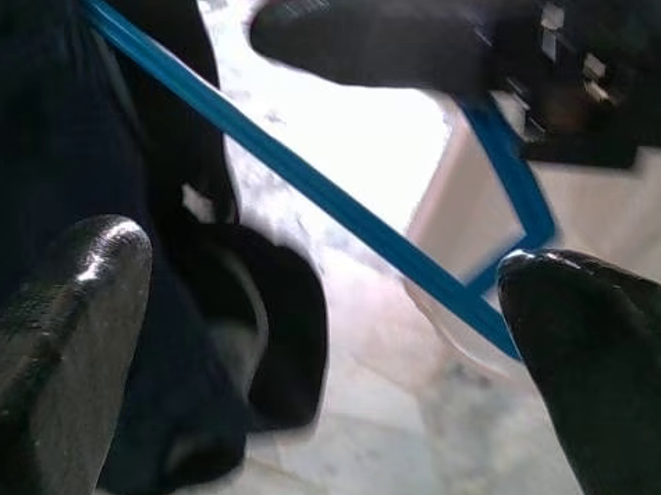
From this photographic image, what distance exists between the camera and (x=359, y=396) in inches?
38.47

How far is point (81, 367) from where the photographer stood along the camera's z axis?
67 mm

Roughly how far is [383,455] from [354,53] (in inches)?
33.48

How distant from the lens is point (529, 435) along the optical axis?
3.147ft

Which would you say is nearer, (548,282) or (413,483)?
(548,282)

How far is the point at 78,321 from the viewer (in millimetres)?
66

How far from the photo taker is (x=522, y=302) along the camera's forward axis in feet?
0.323

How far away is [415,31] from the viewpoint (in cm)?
15.2

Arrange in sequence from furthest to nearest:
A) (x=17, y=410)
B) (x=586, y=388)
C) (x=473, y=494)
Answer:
(x=473, y=494)
(x=586, y=388)
(x=17, y=410)

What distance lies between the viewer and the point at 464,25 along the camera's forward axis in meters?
0.148

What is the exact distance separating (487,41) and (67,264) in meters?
0.121

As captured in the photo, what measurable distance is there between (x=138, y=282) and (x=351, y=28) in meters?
0.100

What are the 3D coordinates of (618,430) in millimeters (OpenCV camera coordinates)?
(36, 23, 74)

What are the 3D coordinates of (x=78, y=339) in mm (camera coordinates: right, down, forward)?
(-30, 11, 65)

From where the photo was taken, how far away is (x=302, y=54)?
0.534 ft

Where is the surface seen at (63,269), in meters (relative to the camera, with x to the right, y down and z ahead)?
(-0.036, 0.003, 0.073)

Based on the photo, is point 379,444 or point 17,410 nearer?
point 17,410

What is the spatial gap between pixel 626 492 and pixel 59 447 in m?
0.069

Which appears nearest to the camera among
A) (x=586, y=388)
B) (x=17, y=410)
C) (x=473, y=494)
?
(x=17, y=410)

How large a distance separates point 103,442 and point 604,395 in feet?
0.226

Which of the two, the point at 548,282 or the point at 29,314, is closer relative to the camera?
the point at 29,314

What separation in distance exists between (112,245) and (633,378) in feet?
0.238

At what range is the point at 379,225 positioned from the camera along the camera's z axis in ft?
0.609
